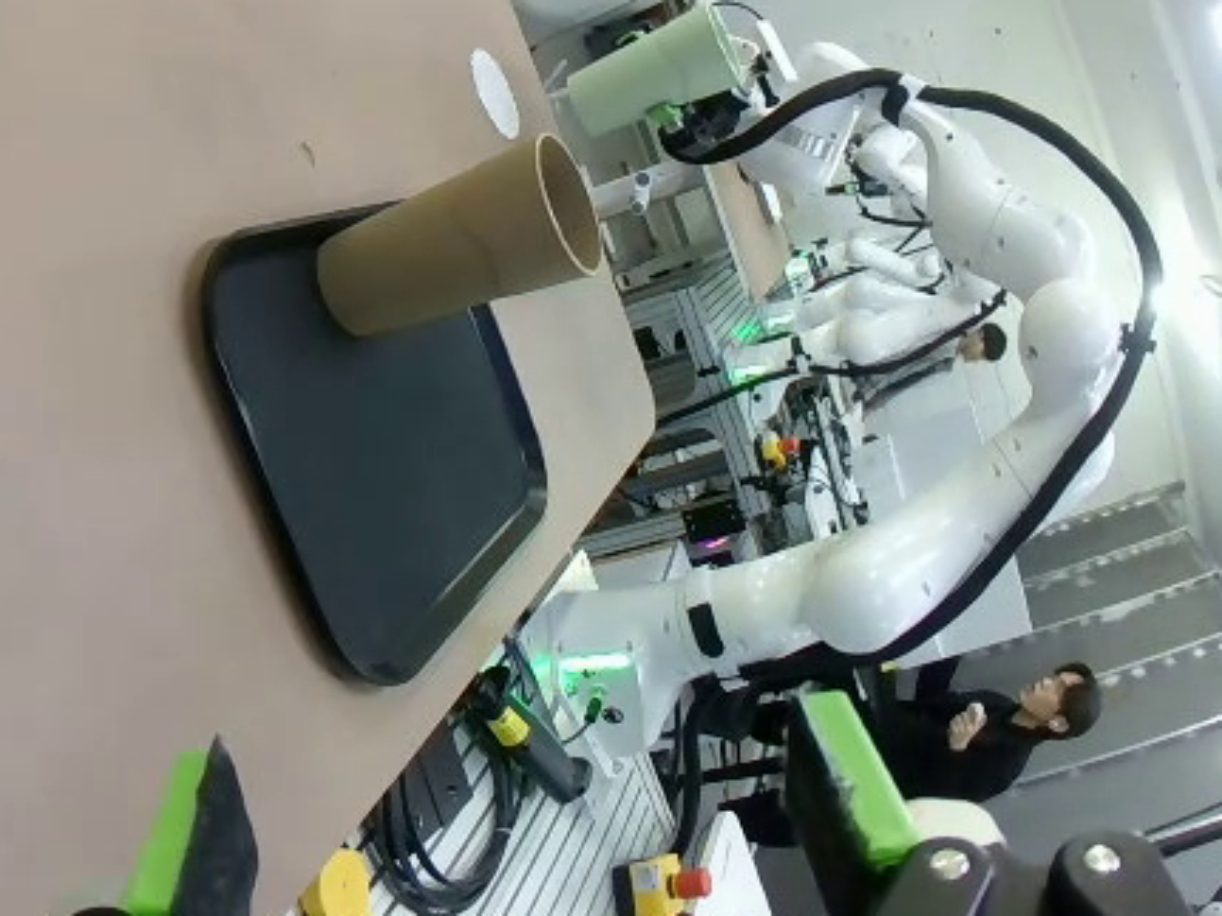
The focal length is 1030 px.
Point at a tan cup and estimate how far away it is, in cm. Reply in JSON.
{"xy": [466, 228], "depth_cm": 55.8}
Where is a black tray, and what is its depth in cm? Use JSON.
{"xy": [381, 500], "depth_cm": 61.1}
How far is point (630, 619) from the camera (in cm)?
105.7
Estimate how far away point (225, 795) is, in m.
0.119
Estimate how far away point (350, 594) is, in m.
0.550
